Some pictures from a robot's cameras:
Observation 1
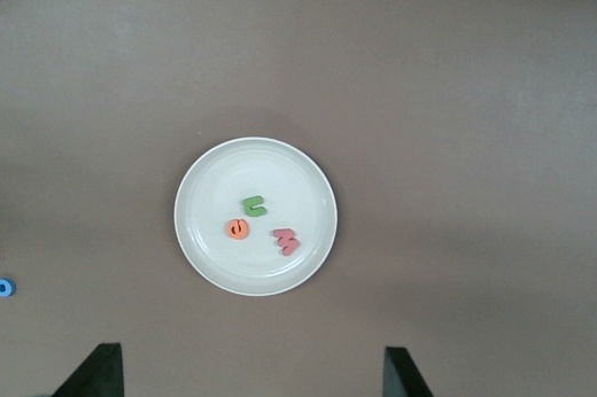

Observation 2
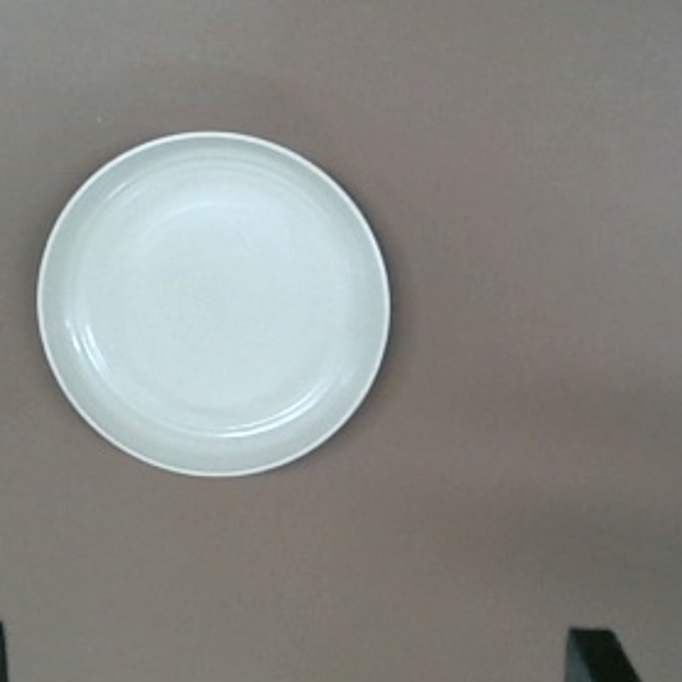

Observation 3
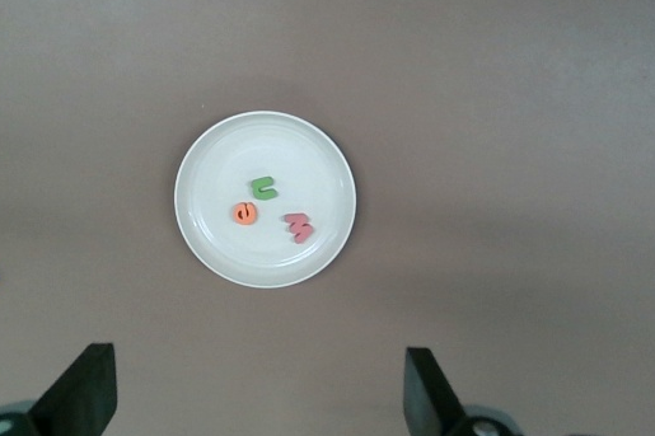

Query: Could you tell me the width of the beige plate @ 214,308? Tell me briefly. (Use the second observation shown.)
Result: About 7.9 inches across.
